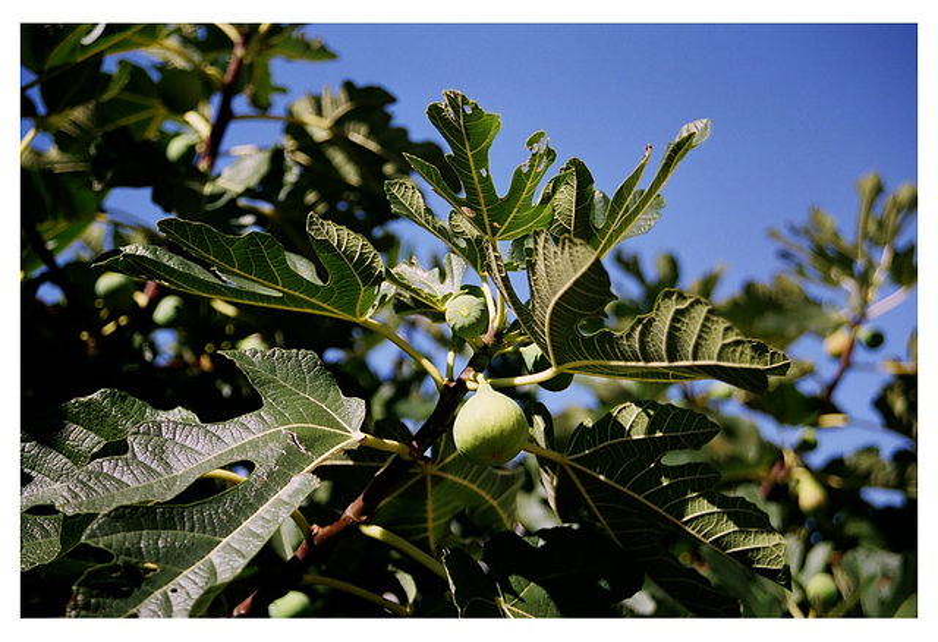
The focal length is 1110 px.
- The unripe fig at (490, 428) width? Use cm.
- About 3.8cm.
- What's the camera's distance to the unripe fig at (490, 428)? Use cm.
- It's roughly 57.1cm from the lens.
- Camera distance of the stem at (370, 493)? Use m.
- I'd say 0.654m.
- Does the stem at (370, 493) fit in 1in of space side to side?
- yes
